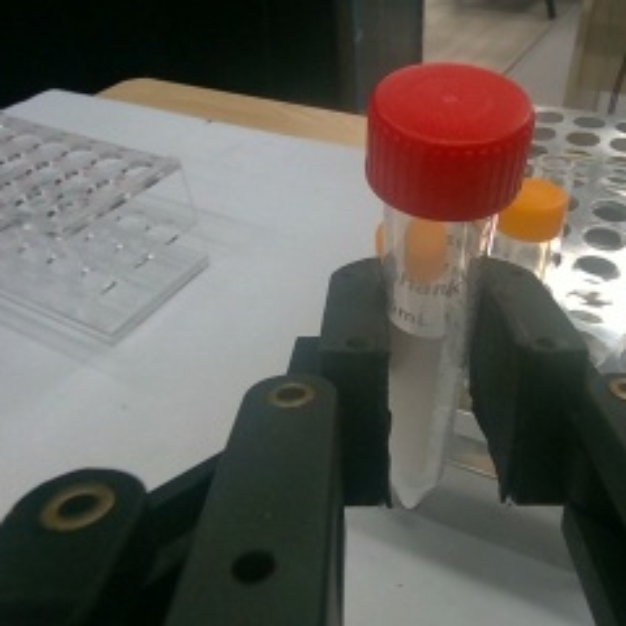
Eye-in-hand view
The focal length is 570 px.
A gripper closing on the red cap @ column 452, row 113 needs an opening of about 0.017 metres.
